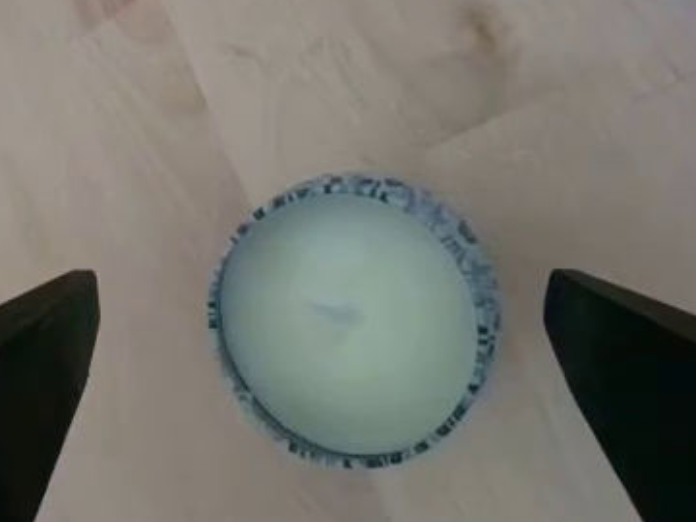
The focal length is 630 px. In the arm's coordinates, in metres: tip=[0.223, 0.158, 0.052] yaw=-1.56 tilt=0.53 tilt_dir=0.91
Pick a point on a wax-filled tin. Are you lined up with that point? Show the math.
Wax-filled tin: at (356, 316)
Where the gripper would land: (357, 273)
Gap right in the image ≈ 0.000 m
Gap up in the image ≈ -0.009 m
Image right, in the arm's axes = (cos(yaw), sin(yaw)) = (cos(-1.56), sin(-1.56)) = (0.011, -1.000)
Image up, in the arm's axes = (-sin(yaw), cos(yaw)) = (1.000, 0.011)
Move = gap right · image right + gap up · image up = 0.000 · (0.011, -1.000) + (-0.009) · (1.000, 0.011) = (-0.009, 0.000) m
New position = tip + move = (0.223, 0.158) + (-0.009, 0.000) = (0.214, 0.158) m
Length of the move = √((-0.009)² + 0.000²) = 0.009 m
Lined up (within 0.02 m)? 0.009 < 0.02, so yes
